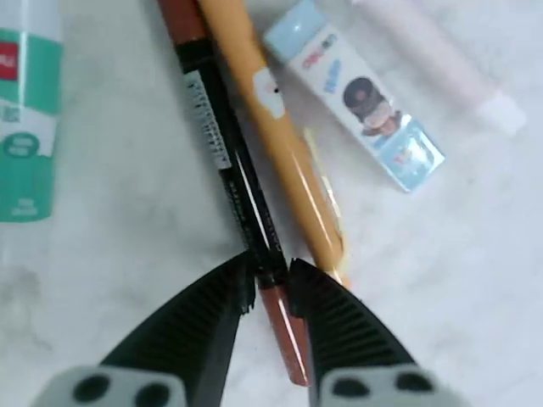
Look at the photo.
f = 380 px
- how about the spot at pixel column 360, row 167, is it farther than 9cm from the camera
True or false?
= True
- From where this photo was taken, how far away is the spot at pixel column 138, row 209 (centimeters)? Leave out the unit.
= 12.1
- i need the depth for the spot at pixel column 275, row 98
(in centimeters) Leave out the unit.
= 10.6
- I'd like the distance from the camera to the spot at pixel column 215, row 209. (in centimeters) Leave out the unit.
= 12.3
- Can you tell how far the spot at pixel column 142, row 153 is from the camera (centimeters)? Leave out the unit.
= 11.6
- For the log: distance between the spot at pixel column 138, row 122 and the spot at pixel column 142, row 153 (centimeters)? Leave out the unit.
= 0.9
